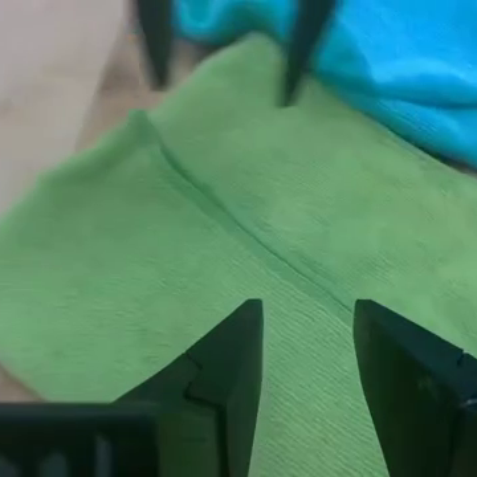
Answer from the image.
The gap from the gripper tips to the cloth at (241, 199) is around 0.10 m.
